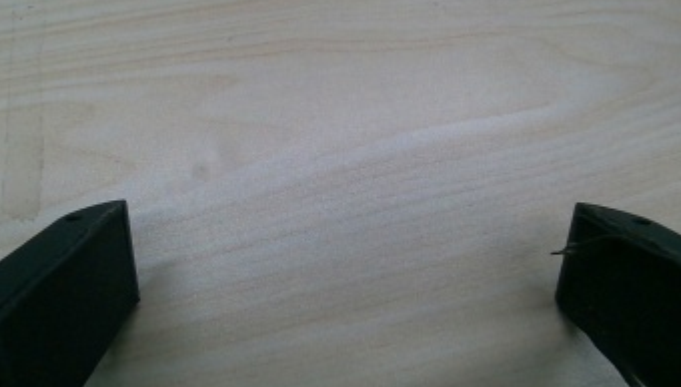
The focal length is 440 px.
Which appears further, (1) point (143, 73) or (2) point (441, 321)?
(1) point (143, 73)

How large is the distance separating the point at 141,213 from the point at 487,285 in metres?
0.088

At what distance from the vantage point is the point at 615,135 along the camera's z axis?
5.05 inches

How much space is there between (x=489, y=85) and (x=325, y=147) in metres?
0.054

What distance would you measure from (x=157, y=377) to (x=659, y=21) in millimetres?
184

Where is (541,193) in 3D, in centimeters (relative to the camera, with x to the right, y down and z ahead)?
(5.3, 0.0, 11.8)

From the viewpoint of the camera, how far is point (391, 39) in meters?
0.140

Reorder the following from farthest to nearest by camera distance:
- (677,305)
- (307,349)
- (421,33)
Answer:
(421,33) > (307,349) > (677,305)

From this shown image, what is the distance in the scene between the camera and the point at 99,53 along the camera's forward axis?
0.131 metres

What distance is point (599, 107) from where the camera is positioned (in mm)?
133

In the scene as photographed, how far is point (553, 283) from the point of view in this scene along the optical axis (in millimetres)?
108

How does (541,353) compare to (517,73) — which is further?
(517,73)

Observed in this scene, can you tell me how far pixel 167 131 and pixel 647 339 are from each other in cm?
11.6

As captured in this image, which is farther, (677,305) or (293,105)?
(293,105)

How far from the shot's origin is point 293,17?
0.142 meters

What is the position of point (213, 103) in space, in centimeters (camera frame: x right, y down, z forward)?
(-3.7, -2.6, 12.5)

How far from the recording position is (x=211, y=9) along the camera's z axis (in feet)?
0.465

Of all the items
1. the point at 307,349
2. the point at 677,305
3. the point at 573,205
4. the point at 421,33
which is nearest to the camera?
the point at 677,305

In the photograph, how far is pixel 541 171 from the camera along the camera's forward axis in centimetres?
12.1

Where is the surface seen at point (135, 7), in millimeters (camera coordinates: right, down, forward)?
(-69, -62, 140)

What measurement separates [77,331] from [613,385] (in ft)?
0.355

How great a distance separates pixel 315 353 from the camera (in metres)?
0.096

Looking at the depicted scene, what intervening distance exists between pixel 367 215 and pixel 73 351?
7.1cm
